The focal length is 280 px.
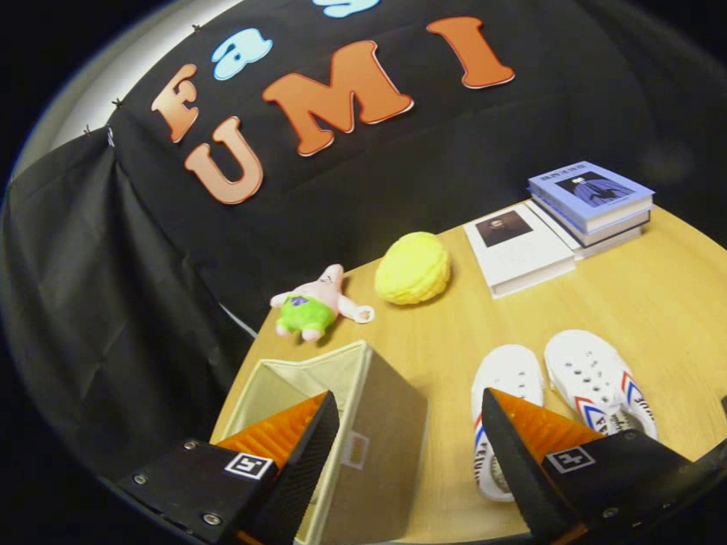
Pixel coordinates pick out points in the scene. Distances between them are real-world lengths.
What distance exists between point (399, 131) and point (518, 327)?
621 mm

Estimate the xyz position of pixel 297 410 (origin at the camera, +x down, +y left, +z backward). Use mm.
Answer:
(74, 34, -118)

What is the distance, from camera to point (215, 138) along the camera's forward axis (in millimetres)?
749

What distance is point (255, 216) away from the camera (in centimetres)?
89.6

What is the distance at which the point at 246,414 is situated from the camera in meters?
0.298

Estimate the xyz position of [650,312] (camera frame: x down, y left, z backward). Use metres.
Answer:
(0.060, -0.367, -0.224)

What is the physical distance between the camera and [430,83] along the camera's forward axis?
0.567 metres

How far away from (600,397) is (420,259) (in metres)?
0.380

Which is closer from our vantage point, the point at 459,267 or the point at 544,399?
the point at 544,399

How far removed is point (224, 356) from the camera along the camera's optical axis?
41.44 inches

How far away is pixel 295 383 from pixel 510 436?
330 millimetres

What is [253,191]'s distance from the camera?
0.845 metres

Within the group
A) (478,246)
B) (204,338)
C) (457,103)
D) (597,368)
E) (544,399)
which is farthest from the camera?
(204,338)

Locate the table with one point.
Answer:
[677, 301]

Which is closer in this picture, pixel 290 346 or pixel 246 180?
pixel 290 346

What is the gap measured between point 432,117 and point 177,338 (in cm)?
121.7

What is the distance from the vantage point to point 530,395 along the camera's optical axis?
234mm

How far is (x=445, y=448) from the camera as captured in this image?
26.6cm
